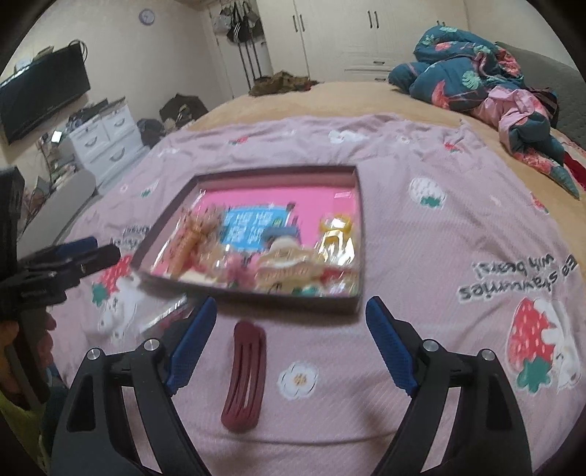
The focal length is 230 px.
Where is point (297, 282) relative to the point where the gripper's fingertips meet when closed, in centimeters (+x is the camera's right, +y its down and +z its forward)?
(0.6, 0.9, 11.5)

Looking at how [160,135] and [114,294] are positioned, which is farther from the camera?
[160,135]

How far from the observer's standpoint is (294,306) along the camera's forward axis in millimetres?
212

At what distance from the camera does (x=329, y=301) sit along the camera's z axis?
0.642 feet

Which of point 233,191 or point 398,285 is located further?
point 233,191

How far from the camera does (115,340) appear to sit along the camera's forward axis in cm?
20.8

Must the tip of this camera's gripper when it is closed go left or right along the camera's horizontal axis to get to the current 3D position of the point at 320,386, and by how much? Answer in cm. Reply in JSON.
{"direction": "right", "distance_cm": 2.4}

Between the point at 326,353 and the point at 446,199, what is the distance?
277 millimetres

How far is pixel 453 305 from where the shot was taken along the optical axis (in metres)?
0.180

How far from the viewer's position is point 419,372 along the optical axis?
0.198ft

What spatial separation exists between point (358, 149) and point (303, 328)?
373 mm

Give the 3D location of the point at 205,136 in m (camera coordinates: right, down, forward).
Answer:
(-0.289, -0.351, 0.663)

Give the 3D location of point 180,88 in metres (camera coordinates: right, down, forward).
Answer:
(-1.296, -1.784, 1.942)

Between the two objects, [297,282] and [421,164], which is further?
[421,164]

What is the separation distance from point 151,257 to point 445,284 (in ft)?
1.303

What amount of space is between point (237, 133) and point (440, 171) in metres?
0.557

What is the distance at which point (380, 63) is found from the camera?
171.8 centimetres

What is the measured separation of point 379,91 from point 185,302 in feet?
4.281

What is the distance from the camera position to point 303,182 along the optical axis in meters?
0.365

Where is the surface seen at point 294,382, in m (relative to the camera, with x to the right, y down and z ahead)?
(0.003, 0.123, 0.168)

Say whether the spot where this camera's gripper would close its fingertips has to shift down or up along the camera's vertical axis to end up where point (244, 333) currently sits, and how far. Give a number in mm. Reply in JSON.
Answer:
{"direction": "down", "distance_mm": 50}

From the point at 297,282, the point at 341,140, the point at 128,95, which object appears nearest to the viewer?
the point at 297,282

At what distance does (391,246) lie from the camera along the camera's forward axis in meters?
0.249

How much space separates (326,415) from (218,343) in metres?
0.126

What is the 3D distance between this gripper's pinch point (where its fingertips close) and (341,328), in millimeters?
95

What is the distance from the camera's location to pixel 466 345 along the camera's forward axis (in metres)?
0.146

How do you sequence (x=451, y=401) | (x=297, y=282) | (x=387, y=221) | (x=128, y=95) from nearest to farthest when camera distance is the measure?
1. (x=451, y=401)
2. (x=297, y=282)
3. (x=387, y=221)
4. (x=128, y=95)
